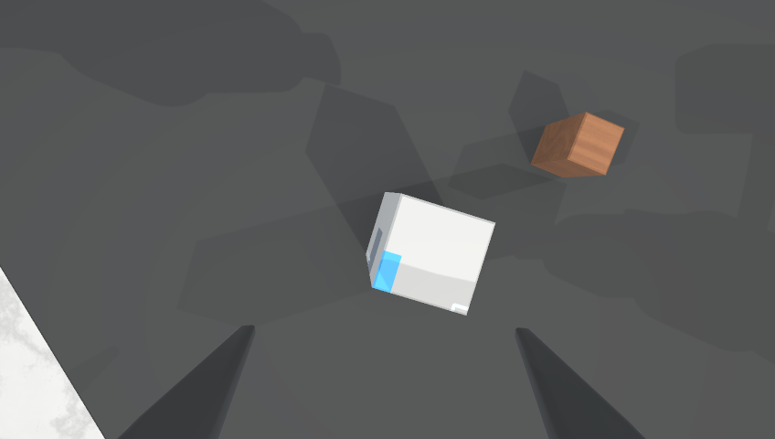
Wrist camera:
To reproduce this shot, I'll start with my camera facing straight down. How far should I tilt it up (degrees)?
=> 5
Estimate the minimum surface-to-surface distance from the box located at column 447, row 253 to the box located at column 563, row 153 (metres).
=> 0.055
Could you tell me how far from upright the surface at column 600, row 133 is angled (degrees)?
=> 90
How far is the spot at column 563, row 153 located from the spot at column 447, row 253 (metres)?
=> 0.100
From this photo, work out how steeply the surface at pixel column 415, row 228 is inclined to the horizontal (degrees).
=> 0
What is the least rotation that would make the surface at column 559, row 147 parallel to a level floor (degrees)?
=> 90
